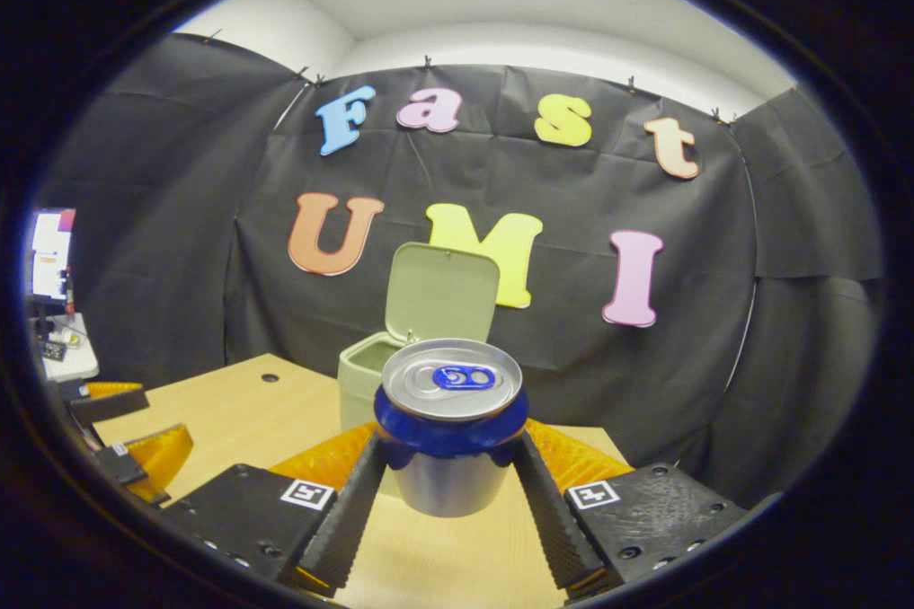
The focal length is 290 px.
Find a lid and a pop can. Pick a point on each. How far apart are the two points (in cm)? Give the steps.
Lid: pixel (444, 279), depth: about 50.6 cm
Pop can: pixel (452, 403), depth: about 9.5 cm
Difference in the image plane: about 7.7 cm
Depth difference = 50.6 - 9.5 = 41.1 cm
Total distance = sqrt(difference in the image plane^2 + depth difference^2) = sqrt(7.7^2 + 41.1^2) = 41.8 cm
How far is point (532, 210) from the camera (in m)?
0.81
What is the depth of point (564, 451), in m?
0.10
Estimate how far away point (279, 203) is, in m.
0.86
